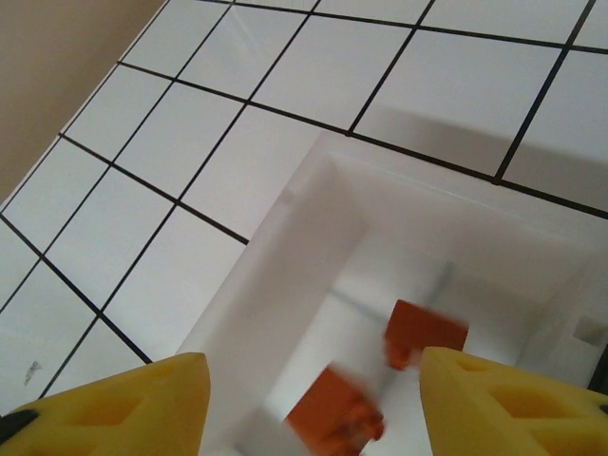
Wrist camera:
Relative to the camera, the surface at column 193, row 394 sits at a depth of 82 mm.
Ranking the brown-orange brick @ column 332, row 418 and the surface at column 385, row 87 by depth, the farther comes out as the surface at column 385, row 87.
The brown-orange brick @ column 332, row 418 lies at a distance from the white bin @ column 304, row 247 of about 74 mm.
